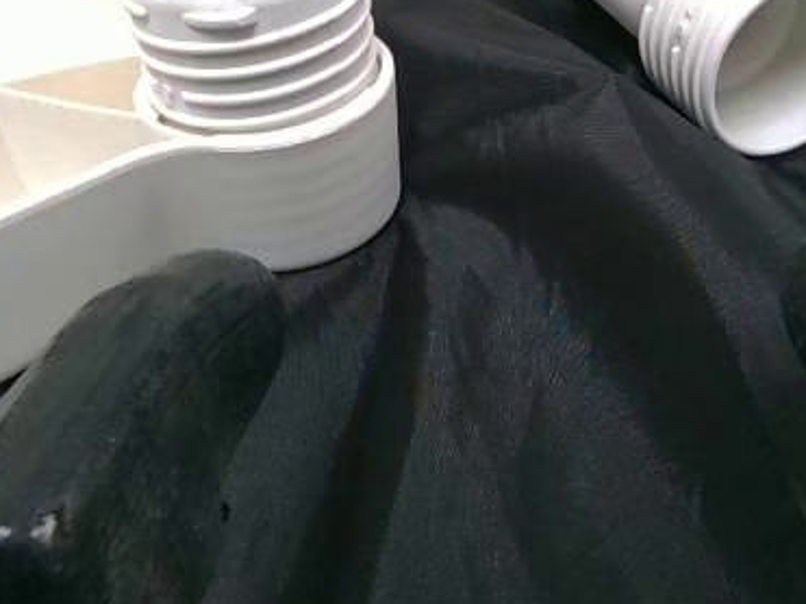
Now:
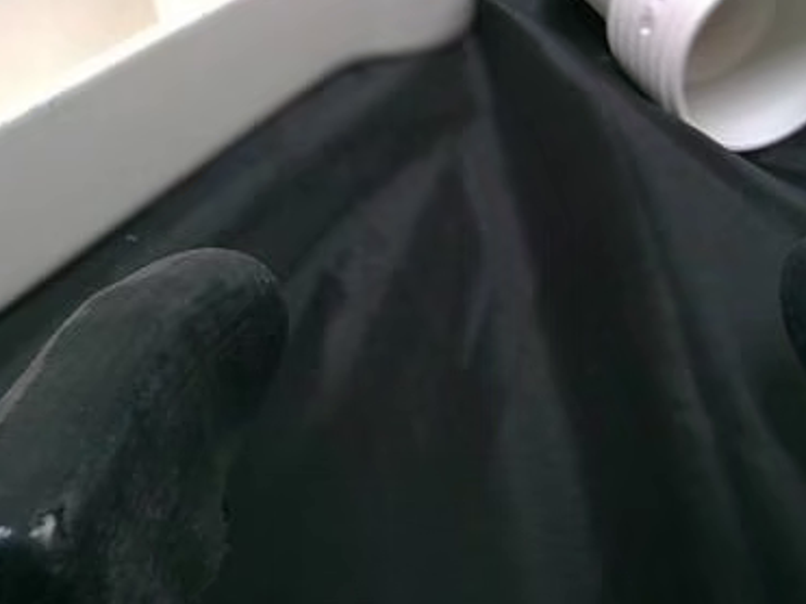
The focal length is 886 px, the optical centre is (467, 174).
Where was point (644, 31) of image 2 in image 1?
[675, 49]
